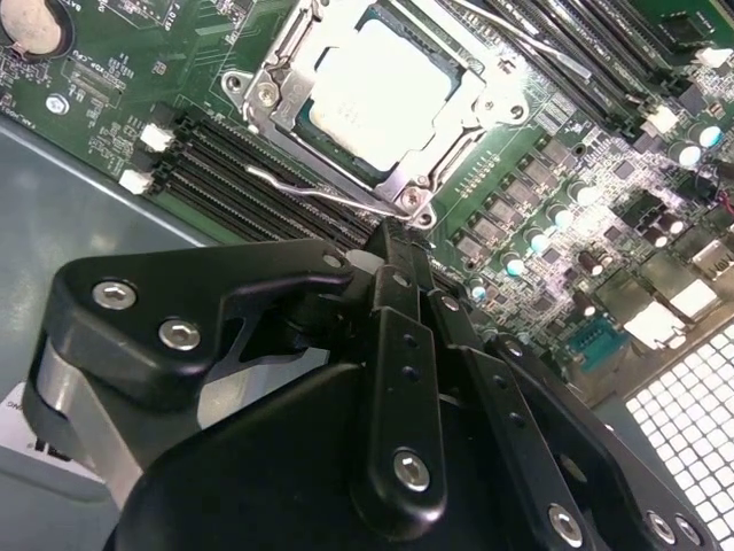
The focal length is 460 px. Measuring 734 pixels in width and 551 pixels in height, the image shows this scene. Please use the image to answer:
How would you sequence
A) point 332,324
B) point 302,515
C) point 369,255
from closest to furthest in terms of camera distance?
1. point 302,515
2. point 332,324
3. point 369,255

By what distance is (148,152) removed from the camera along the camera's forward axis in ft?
0.55

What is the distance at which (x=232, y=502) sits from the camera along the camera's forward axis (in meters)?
0.06

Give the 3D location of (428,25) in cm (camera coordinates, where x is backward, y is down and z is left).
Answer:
(-15.9, -8.7, -2.2)

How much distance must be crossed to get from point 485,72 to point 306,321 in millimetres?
121

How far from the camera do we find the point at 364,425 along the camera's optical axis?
0.07 metres

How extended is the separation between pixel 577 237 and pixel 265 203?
139 millimetres

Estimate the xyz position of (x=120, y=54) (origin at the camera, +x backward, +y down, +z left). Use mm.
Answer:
(-166, -81, 90)

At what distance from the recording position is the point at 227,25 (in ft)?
0.53

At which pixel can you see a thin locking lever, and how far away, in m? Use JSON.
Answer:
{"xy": [317, 189], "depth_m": 0.191}

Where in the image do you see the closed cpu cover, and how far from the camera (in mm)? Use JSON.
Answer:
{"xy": [466, 110], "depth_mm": 172}

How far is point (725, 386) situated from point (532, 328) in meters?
0.08

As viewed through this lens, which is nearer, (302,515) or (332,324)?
(302,515)

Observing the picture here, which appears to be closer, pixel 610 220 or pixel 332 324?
pixel 332 324

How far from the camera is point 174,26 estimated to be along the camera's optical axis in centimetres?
16.2

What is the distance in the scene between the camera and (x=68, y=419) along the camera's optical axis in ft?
0.24

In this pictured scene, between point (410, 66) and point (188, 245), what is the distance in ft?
0.38

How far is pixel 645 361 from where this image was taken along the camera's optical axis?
8.04 inches

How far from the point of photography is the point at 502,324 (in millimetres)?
227
